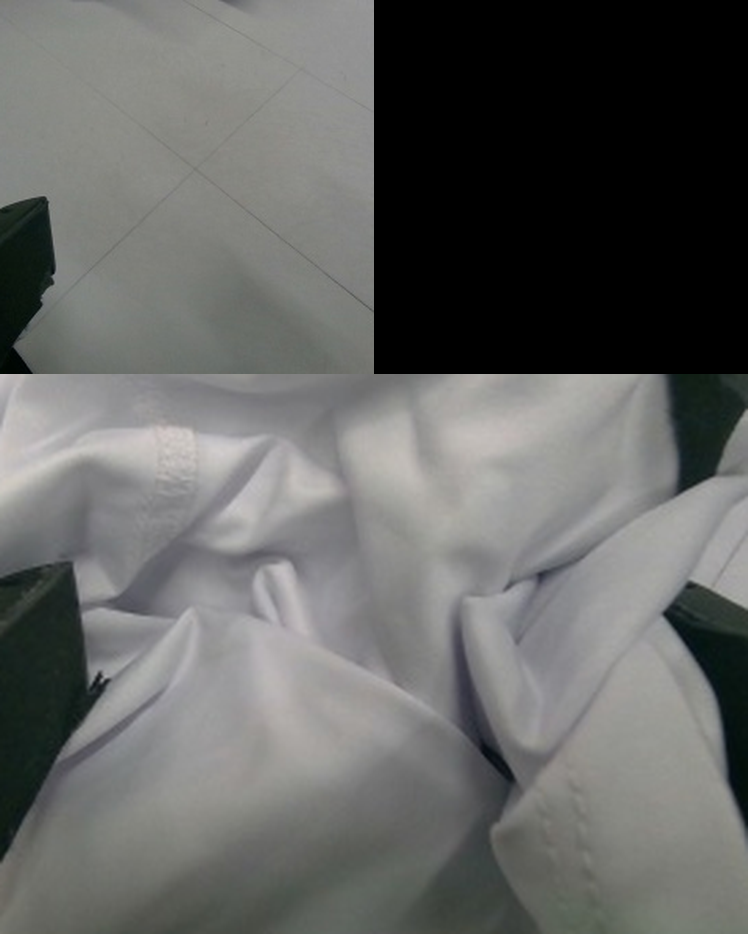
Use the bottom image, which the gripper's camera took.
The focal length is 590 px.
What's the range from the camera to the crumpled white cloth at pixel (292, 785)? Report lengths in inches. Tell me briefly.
Depth: 2.5 inches.
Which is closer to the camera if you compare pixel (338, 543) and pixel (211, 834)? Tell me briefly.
It looks like pixel (211, 834) is nearer.
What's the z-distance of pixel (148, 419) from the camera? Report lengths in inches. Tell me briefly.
The depth is 3.2 inches.
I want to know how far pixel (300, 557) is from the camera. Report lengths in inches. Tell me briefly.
Pixel (300, 557) sits about 3.4 inches away.
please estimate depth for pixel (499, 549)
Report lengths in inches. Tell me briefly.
Maybe 2.7 inches.
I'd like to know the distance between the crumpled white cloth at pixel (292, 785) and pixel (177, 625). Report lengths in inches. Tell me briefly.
Around 1.3 inches, point to point.
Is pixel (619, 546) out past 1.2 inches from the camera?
yes
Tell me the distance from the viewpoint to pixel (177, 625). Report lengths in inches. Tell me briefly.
Approximately 3.3 inches.
